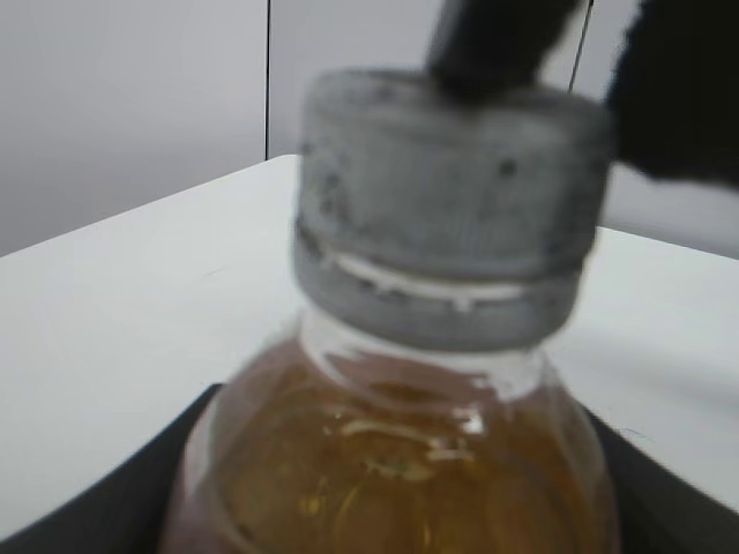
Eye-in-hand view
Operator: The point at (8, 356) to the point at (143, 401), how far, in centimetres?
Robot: That's roughly 9.2 centimetres.
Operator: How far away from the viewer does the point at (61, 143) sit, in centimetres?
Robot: That's 58.4 centimetres.
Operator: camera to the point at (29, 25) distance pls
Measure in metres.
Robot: Close to 0.520 metres.
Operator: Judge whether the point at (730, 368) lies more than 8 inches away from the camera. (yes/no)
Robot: Yes
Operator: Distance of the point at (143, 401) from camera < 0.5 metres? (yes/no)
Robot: Yes
